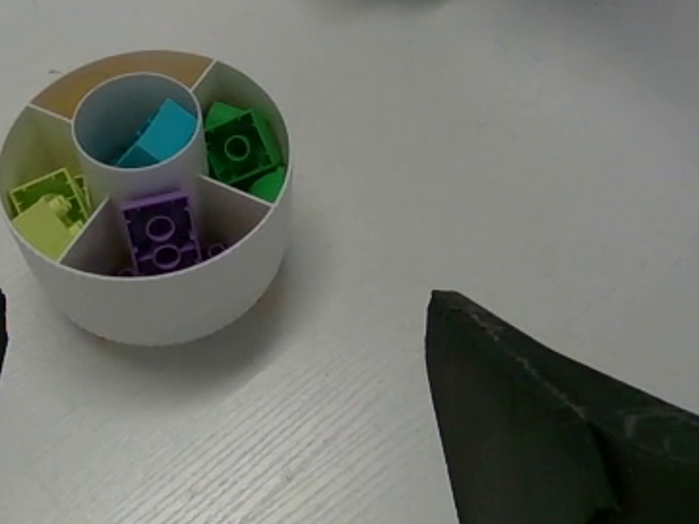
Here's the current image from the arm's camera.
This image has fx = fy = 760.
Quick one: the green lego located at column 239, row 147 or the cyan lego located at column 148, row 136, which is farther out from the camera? the green lego
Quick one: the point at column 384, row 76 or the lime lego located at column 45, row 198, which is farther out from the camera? the point at column 384, row 76
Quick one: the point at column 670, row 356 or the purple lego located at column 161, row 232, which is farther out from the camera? the point at column 670, row 356
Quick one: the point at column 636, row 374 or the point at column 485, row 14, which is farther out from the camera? the point at column 485, row 14
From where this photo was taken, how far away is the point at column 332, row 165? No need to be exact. about 49 centimetres
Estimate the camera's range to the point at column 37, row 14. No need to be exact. about 55 centimetres
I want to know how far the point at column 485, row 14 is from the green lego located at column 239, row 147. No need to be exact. about 27 centimetres
